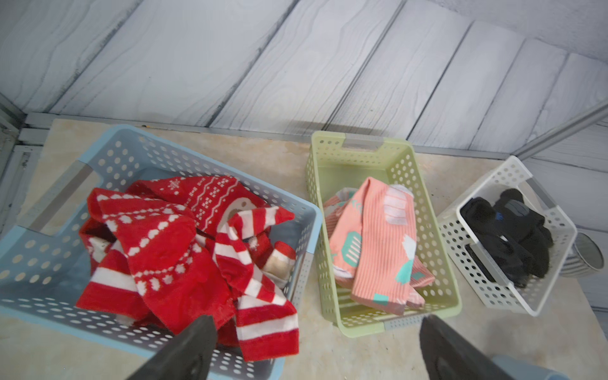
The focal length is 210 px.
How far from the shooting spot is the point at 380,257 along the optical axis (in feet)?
1.053

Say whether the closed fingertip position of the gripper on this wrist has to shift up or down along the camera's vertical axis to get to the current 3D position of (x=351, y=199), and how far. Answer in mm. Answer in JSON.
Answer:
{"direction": "up", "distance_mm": 53}

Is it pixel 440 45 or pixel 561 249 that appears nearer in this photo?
pixel 440 45

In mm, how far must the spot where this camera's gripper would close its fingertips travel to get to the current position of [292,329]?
159

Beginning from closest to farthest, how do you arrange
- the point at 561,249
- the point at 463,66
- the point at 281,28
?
the point at 281,28
the point at 463,66
the point at 561,249

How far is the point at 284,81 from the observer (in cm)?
35.3

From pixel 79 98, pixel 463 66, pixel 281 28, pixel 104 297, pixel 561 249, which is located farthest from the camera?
pixel 561 249

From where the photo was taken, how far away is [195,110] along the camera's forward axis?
0.377 metres

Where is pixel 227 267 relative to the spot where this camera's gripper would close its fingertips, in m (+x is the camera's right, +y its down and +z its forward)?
(-0.096, 0.021, 0.147)

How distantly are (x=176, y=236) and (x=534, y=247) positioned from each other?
25.00 inches

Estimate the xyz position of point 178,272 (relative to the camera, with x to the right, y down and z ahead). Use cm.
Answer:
(-15.0, 7.5, 24.0)

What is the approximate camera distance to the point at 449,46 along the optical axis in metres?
0.345

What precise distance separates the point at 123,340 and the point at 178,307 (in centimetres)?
4.9

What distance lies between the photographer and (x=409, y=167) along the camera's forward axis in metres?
0.414

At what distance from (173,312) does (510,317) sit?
0.610m

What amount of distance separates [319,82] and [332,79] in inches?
0.89

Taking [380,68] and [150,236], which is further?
[380,68]

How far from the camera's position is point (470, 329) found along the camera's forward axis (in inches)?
15.82

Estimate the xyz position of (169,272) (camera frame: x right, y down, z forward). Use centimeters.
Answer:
(-15.9, 7.4, 23.7)

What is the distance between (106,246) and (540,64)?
28.52 inches

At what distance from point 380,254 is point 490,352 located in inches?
12.18

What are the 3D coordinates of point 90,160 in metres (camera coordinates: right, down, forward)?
(-0.258, -0.045, 0.248)

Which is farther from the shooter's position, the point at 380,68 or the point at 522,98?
the point at 522,98

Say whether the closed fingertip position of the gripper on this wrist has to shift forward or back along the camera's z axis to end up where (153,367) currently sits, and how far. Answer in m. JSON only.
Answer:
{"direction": "back", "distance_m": 0.032}

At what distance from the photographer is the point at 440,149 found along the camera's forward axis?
1.914 feet

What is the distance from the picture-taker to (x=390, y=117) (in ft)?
1.519

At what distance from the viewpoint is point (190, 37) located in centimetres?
28.2
